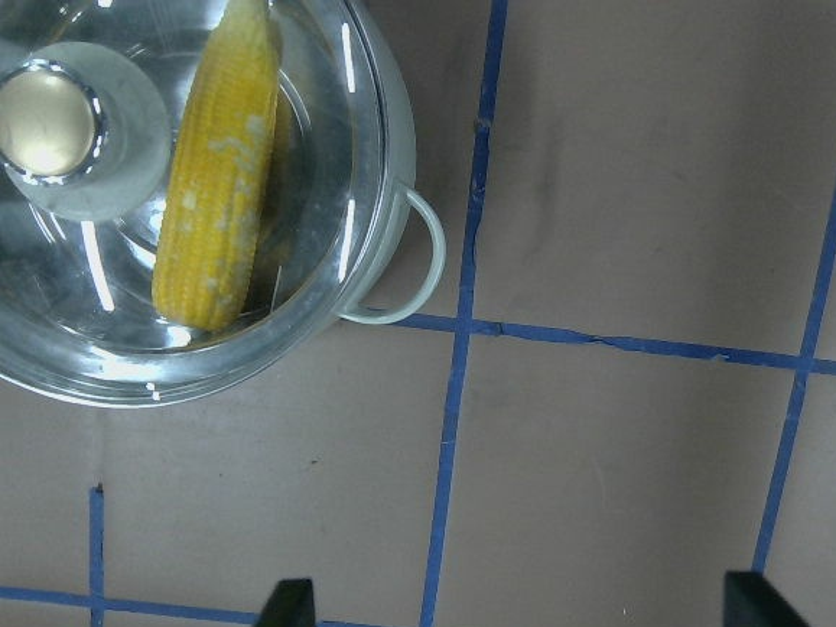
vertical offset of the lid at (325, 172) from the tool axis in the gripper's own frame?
Move 13.7 centimetres up.

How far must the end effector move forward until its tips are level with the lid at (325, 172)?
It's 23.8 centimetres.

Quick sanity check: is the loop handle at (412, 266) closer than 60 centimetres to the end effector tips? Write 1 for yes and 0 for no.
1

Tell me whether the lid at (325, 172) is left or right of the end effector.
left

